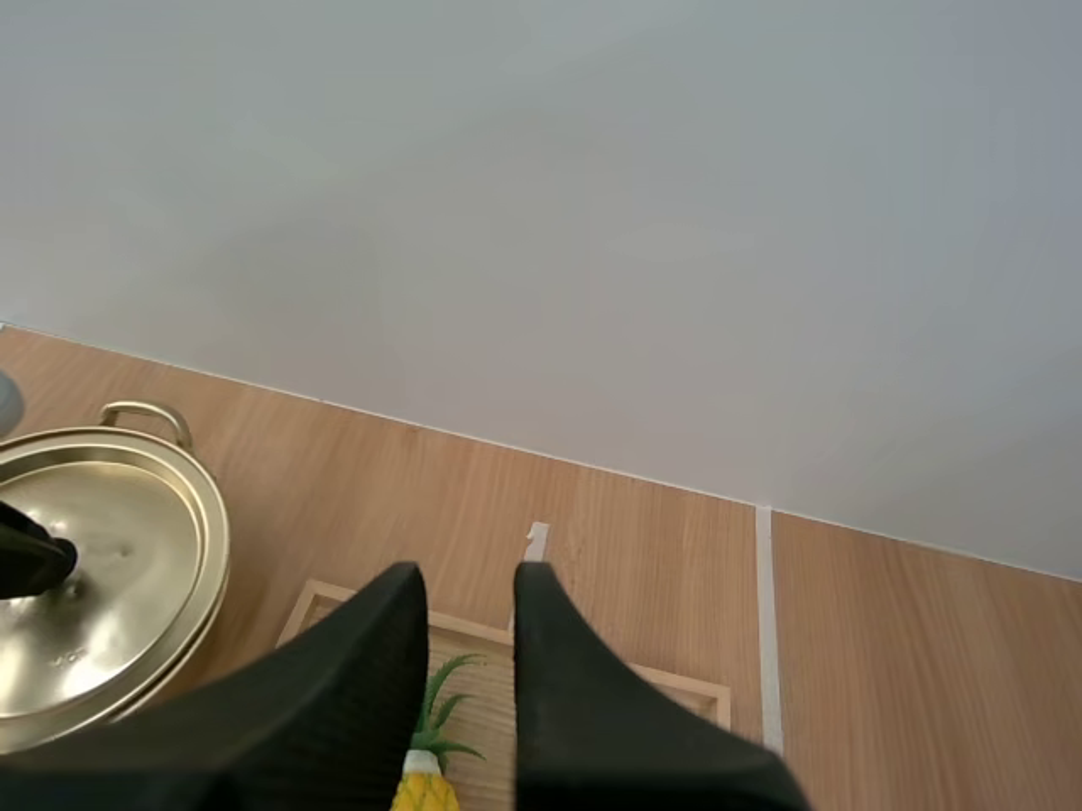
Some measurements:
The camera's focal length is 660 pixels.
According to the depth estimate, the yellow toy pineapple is 30.0cm from the camera.
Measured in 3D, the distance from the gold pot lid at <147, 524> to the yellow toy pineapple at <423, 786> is 20.0cm.
